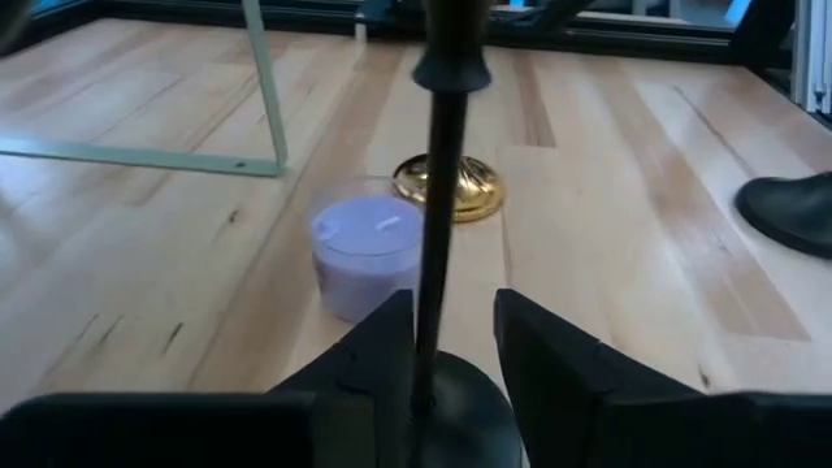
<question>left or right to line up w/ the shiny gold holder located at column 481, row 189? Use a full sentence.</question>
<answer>To center on the shiny gold holder, the arm must translate right.</answer>
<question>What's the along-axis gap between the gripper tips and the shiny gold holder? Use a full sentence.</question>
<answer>The fingertips would come level with the shiny gold holder after a forward move of 6.0 inches.</answer>
